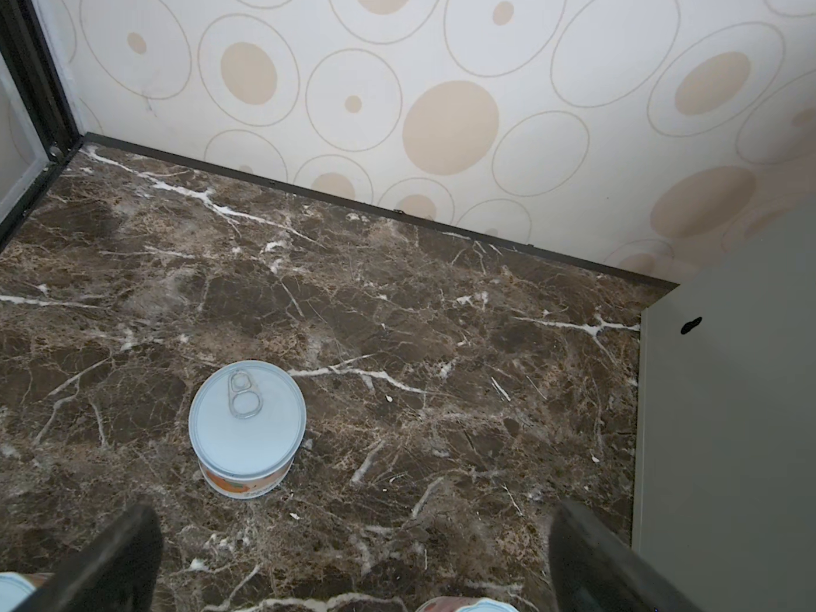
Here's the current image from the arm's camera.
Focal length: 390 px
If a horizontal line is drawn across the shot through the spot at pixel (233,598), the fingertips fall above it.
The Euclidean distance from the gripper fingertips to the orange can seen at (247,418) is 0.180 m.
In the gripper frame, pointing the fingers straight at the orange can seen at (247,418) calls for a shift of 0.067 m left and 0.092 m down.
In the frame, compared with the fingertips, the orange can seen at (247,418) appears higher.
